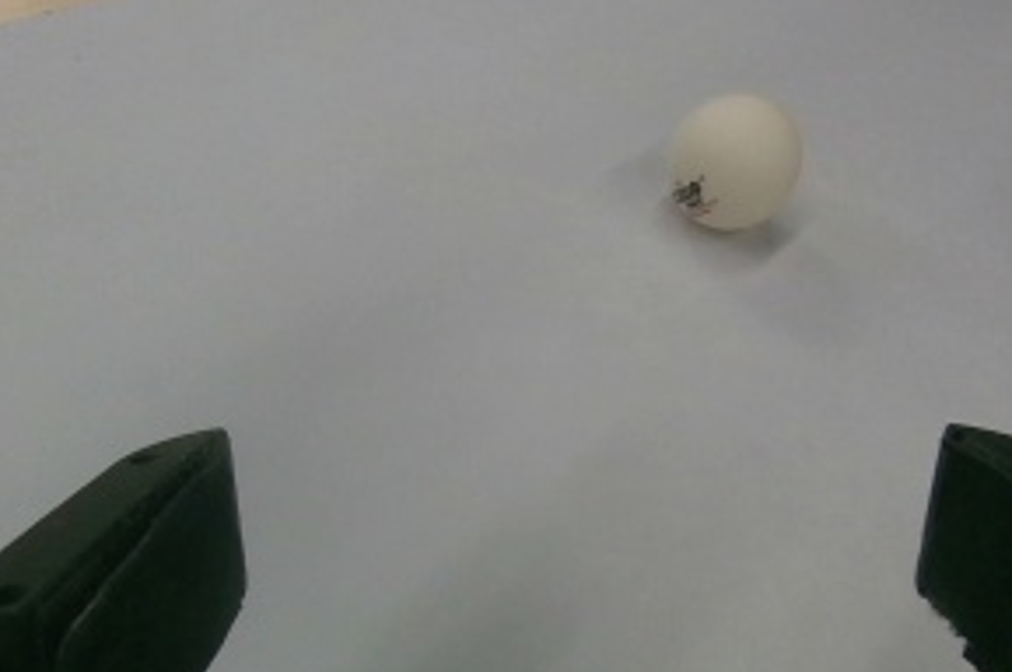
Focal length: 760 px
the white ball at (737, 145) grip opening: 3.7 centimeters.
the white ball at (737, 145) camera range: 21.5 centimeters.
